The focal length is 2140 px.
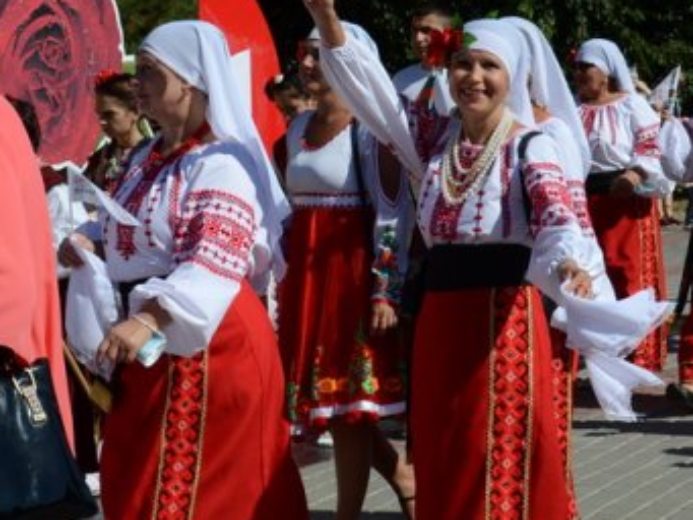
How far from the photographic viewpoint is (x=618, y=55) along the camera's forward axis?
40.8 ft

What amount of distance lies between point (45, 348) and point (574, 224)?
2.31 meters

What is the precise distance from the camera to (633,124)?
1213cm

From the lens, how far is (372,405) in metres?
7.83

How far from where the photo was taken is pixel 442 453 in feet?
19.5

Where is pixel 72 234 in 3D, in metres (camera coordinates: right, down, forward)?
(-0.88, -0.08, 6.88)

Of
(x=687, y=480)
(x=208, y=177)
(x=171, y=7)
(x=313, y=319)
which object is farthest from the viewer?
(x=171, y=7)

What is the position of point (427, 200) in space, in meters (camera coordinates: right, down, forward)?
(0.23, -0.17, 6.07)

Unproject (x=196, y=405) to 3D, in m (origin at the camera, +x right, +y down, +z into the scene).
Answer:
(-0.42, 0.40, 5.99)

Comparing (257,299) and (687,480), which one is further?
(687,480)

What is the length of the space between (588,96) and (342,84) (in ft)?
20.1

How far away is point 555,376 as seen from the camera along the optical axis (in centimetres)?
687

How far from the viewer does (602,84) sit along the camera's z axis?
12.2 meters

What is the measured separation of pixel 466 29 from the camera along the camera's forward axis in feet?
20.2

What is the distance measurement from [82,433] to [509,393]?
3203 millimetres

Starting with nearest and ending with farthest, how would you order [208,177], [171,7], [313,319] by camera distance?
[208,177]
[313,319]
[171,7]

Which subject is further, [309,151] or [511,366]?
[309,151]

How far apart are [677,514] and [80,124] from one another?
154 inches

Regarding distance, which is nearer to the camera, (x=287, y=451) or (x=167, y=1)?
(x=287, y=451)

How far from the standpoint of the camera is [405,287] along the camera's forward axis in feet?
21.4

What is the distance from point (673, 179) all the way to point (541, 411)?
271 inches

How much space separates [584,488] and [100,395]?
12.8ft

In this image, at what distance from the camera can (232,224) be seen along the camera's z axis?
5.79m
